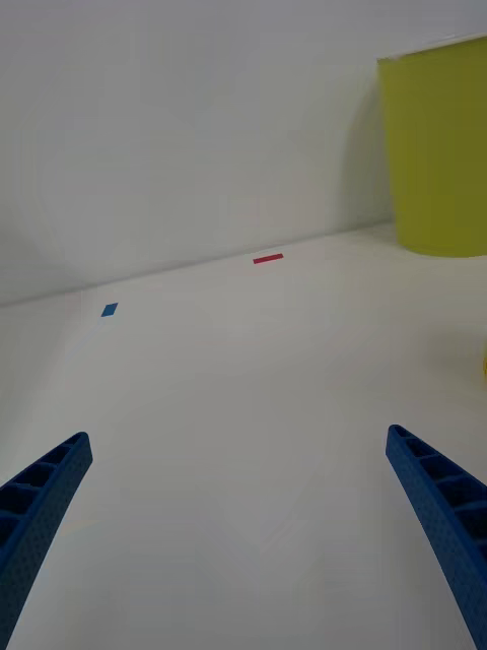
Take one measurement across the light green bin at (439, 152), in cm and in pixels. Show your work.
Physical size ≈ 22.5 cm
Edge pixels: (432, 49), (432, 255)
Apparent size = 255 - 49 = 206 px
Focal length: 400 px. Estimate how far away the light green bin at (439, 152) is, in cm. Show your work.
Depth = focal length * physical size / apparent size = 400 * 22.5 / 206 = 43.7 cm
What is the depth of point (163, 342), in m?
0.47
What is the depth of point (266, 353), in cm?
40.9
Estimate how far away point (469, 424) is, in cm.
28.1
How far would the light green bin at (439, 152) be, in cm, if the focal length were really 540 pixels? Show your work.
Depth = focal length * physical size / apparent size = 540 * 22.5 / 206 = 59.0 cm
